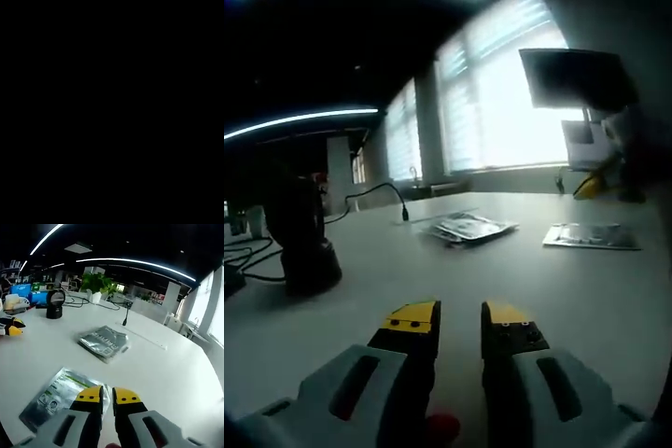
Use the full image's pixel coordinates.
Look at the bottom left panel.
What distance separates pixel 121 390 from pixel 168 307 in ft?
17.252

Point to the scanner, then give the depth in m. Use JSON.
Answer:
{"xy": [54, 303], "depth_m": 0.366}

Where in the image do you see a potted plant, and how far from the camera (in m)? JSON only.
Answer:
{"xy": [99, 284], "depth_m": 0.796}

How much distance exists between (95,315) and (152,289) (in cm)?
501.6

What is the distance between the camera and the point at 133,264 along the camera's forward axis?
359.3cm

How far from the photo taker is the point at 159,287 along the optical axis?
4237mm

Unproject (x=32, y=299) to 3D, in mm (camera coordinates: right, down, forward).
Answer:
(-565, -272, 502)

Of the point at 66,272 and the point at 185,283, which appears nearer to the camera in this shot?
the point at 185,283

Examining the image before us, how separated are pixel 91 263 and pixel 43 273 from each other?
117.83 inches

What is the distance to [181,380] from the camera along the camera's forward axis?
0.241m

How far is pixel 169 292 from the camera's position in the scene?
3.950 metres

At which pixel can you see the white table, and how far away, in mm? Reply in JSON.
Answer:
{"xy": [166, 373], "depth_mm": 261}

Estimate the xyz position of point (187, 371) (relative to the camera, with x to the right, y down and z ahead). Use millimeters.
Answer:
(301, 139, 290)

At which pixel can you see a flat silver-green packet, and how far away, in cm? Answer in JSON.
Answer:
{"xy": [57, 394], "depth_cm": 13.1}

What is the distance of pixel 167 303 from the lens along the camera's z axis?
13.810 ft

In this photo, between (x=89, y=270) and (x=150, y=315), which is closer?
(x=150, y=315)

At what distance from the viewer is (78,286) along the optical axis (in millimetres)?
3489

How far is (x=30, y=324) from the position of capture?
299 mm

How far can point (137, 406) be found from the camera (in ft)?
0.210

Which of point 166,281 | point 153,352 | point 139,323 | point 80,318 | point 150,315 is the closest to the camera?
point 153,352

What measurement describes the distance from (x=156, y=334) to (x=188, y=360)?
10.16 inches
